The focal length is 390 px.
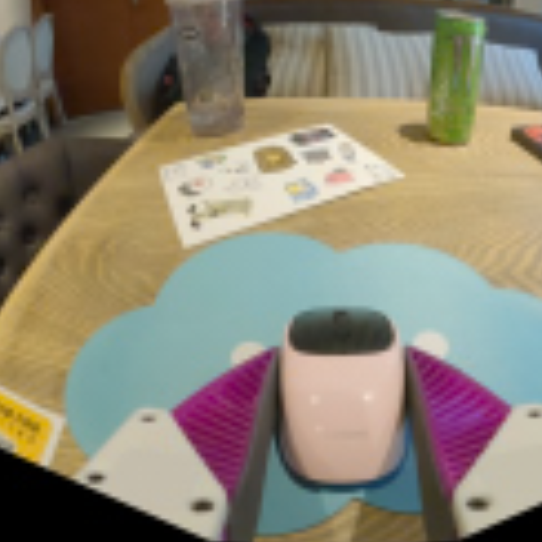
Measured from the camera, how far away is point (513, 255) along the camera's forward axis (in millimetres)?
254

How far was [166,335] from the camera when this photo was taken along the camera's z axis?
239mm

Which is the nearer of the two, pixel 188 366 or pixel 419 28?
pixel 188 366

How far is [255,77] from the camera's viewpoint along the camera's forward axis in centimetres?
109.3

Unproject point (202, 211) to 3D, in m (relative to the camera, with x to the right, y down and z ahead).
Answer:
(-0.062, -0.051, 0.340)

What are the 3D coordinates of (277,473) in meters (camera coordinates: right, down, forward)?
(-0.001, 0.098, 0.169)

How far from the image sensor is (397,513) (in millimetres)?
146

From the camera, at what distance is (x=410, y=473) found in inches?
6.21

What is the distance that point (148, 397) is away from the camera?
20.6 centimetres

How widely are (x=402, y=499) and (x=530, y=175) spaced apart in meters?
0.35

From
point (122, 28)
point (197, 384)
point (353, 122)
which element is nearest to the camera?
point (197, 384)

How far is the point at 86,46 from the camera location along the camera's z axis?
2525 millimetres

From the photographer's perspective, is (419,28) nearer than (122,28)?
Yes

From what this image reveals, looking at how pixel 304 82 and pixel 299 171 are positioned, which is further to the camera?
pixel 304 82

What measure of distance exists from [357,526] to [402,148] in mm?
369

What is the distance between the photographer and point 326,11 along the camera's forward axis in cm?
119.2

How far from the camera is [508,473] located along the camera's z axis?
0.222 feet

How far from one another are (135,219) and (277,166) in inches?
5.98

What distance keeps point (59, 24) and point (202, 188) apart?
10.669 feet

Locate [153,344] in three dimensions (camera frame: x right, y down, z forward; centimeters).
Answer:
(-7.4, 4.8, 23.4)

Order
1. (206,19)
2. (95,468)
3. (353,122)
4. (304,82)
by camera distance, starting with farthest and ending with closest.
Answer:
(304,82), (353,122), (206,19), (95,468)

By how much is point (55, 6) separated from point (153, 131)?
121.89 inches

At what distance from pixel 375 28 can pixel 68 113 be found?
9.287 feet
